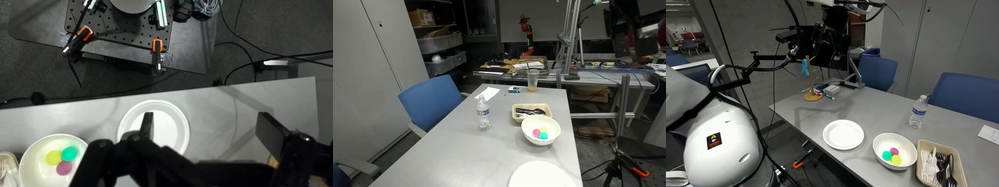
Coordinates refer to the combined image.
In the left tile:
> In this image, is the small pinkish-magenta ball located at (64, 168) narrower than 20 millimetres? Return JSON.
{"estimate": false}
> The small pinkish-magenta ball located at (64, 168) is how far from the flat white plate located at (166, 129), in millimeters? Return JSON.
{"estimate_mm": 303}
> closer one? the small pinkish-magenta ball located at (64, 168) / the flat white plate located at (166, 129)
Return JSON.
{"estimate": "small pinkish-magenta ball"}
